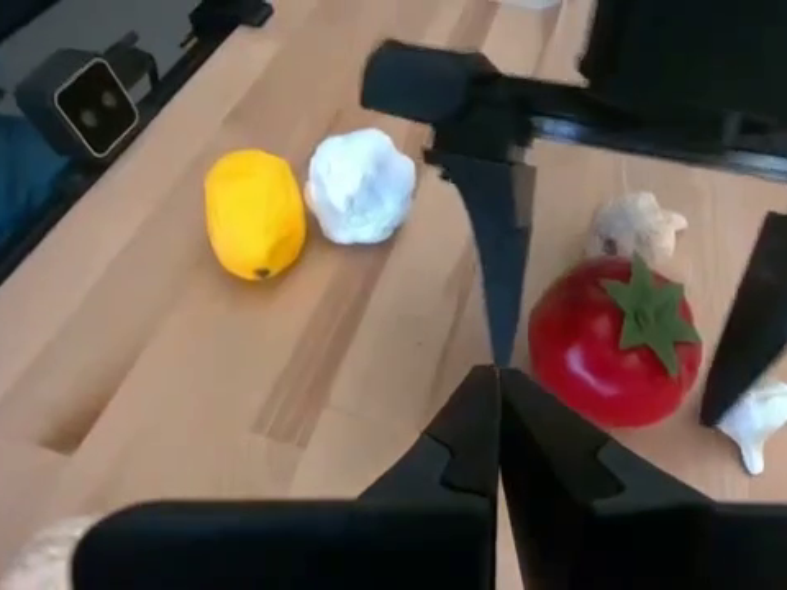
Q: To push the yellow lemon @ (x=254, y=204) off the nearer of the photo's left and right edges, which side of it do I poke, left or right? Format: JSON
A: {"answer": "right"}
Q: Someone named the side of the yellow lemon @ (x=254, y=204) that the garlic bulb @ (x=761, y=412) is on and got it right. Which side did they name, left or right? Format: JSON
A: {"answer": "right"}
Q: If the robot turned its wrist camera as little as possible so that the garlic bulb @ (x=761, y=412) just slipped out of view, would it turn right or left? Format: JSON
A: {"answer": "left"}
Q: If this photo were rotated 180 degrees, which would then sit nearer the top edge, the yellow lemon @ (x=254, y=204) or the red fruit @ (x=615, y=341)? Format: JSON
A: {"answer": "the red fruit"}
